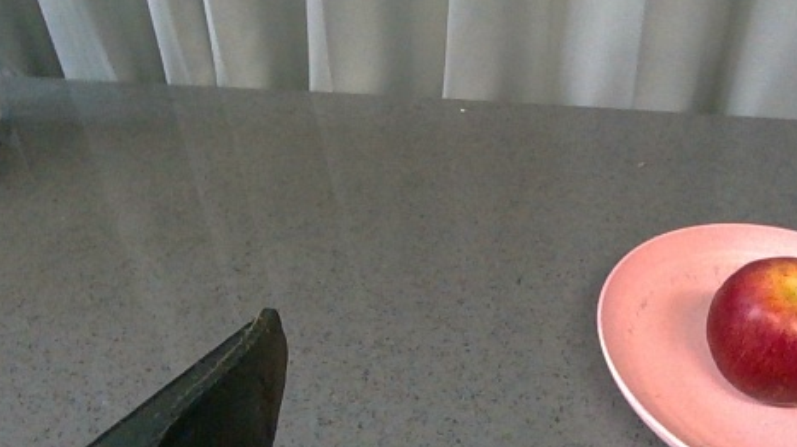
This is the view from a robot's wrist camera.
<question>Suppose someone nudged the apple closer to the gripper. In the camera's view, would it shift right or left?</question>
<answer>Left.</answer>
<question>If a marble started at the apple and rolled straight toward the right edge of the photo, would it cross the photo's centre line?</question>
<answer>No.</answer>
